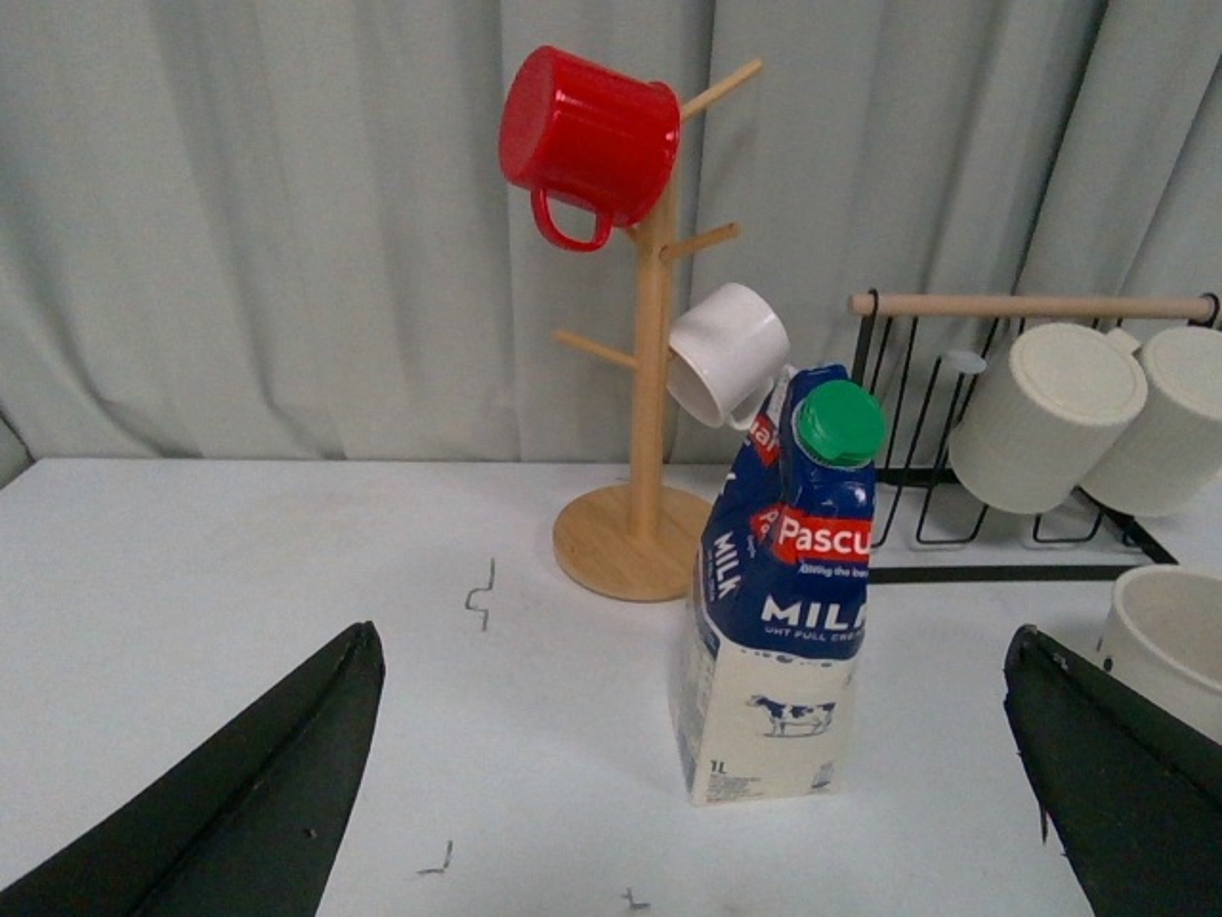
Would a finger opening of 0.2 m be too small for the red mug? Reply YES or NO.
NO
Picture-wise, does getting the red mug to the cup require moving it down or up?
down
